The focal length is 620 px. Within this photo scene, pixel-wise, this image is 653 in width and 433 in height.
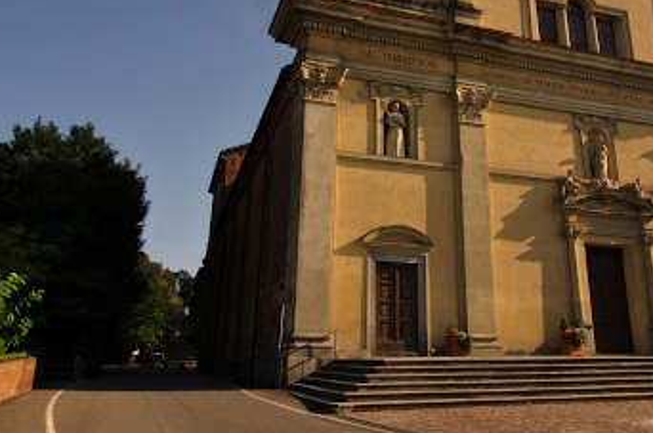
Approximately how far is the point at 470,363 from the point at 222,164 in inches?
1342

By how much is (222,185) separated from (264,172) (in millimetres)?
20726

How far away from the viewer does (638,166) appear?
19142 mm

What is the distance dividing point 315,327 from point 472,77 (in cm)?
880

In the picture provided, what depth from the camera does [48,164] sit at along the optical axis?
27516mm

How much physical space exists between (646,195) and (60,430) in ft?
55.4

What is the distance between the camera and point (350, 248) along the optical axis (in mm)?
16032

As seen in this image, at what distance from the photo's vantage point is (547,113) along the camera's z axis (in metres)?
18.8

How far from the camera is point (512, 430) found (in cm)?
895

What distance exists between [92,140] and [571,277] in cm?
2231

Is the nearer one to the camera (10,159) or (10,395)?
(10,395)

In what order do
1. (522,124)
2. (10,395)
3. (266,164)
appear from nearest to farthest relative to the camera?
(10,395) → (522,124) → (266,164)

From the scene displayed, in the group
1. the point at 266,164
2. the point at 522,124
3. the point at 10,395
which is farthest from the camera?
the point at 266,164

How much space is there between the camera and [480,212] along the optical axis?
17.0 metres

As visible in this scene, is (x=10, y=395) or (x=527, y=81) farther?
(x=527, y=81)

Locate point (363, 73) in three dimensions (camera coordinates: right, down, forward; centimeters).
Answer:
(108, -409, 1728)

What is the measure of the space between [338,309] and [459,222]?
4174 millimetres

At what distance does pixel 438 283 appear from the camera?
648 inches

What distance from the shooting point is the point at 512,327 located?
658 inches

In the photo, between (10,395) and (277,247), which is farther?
(277,247)

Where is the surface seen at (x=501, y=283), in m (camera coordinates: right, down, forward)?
(4.85, 1.84, 16.88)

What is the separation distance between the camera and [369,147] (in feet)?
55.5

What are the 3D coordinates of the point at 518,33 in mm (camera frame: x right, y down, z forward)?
(6310, -6017, 19318)
